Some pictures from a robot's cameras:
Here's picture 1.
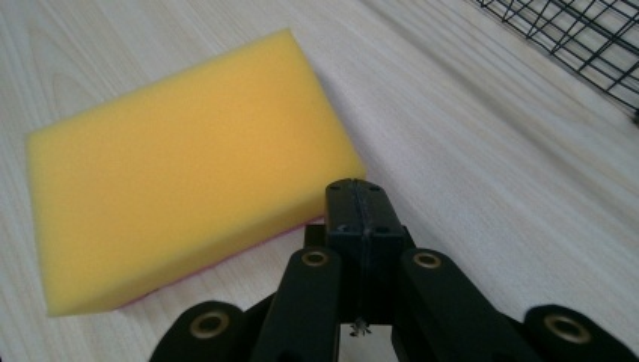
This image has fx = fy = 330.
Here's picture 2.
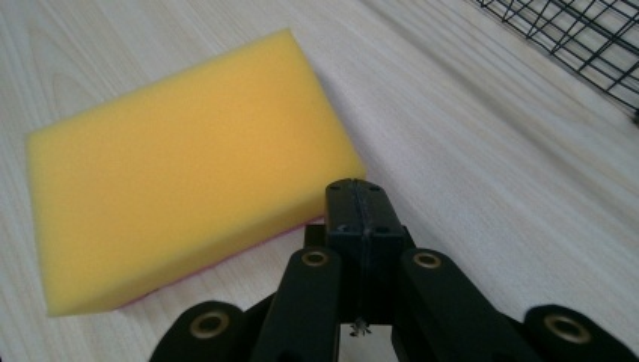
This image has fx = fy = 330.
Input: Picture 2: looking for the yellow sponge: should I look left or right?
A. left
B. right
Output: A
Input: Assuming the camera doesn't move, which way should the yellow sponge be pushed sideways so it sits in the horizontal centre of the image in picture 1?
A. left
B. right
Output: B
